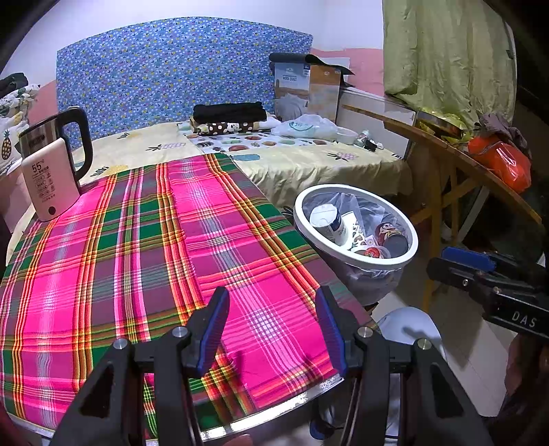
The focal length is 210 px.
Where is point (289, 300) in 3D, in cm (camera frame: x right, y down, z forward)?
(1.9, 6.8, 22.0)

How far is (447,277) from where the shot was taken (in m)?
0.113

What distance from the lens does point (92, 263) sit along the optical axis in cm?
21.7

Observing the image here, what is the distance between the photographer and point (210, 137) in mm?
984

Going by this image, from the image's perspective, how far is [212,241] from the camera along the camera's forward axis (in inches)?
10.98

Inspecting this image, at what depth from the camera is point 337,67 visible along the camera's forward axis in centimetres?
101.3

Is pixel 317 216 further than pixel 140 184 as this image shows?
No

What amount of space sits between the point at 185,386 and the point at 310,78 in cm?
141.7

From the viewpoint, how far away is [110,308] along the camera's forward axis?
0.579ft

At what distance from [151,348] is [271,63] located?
173.8 cm

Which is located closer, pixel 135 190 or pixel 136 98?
pixel 135 190

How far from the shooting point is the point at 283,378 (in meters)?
0.151

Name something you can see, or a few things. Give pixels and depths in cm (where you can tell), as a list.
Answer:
- worktop (103, 274): 20.7 cm
- kettle (51, 172)
- wooden table (456, 161)

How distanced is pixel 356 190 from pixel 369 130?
1066mm

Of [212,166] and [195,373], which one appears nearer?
[195,373]

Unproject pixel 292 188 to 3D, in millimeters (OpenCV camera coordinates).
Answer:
(76, -175, 747)

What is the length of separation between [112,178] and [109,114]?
106.4cm

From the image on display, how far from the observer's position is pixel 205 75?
3.525 feet
